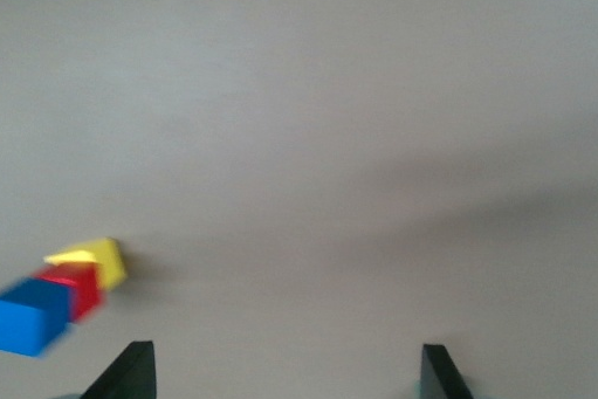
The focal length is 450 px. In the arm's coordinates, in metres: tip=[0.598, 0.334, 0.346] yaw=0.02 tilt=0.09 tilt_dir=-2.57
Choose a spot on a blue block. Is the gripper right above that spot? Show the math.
Blue block: pixel (28, 316)
Where the gripper would land: (335, 191)
Error right in the image: about -0.263 m
Error up in the image: about -0.085 m
Image right, in the arm's axes = (cos(yaw), sin(yaw)) = (cos(0.02), sin(0.02)) = (1.000, 0.020)
Image up, in the arm's axes = (-sin(yaw), cos(yaw)) = (-0.020, 1.000)
Move = error right * image right + error up * image up = -0.263 * (1.000, 0.020) + (-0.085) * (-0.020, 1.000) = (-0.261, -0.090) m
New position = tip + move = (0.598, 0.334) + (-0.261, -0.090) = (0.337, 0.244) m
Distance to move = sqrt((-0.261)^2 + (-0.090)^2) = 0.276 m
Lined up (within 0.02 m)? 0.276 >= 0.02, so no
